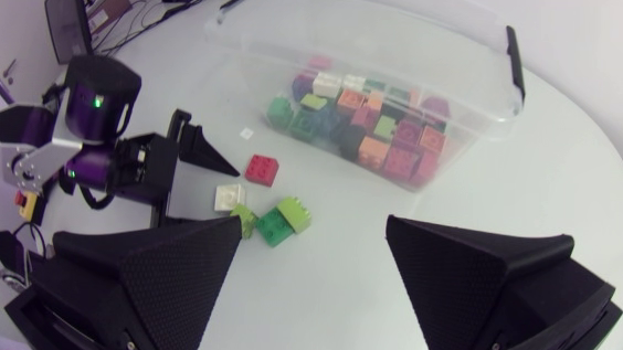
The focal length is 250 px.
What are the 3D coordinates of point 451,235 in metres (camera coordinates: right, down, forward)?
(0.040, 0.018, 0.063)

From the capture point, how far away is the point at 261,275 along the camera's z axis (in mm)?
263

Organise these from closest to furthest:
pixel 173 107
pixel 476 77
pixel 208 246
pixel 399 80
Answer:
pixel 208 246
pixel 399 80
pixel 476 77
pixel 173 107

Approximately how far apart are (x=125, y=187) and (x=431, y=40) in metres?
0.366

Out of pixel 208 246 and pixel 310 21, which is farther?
pixel 310 21

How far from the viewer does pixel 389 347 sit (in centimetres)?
21.1

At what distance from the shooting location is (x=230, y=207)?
283mm

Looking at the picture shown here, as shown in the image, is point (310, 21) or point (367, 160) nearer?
point (367, 160)

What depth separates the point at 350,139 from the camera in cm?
26.0

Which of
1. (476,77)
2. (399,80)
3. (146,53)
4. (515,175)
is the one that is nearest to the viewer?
(399,80)

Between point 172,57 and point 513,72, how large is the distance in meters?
0.638

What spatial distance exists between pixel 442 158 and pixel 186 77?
18.88 inches

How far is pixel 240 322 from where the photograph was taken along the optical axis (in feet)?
0.784

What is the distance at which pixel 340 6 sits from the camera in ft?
0.906

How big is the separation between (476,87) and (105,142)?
392 millimetres

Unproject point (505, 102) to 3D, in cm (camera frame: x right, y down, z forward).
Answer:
(13.8, -4.9, 13.4)

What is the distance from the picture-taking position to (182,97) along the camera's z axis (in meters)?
0.412

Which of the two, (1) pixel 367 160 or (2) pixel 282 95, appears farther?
(1) pixel 367 160

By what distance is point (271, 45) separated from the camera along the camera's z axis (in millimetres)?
168

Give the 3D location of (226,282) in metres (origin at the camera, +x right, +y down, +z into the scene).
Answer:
(-0.098, 0.125, 0.262)

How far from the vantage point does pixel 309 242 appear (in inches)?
10.83

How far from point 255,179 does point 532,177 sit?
15.69 inches

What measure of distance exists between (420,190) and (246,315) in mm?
243
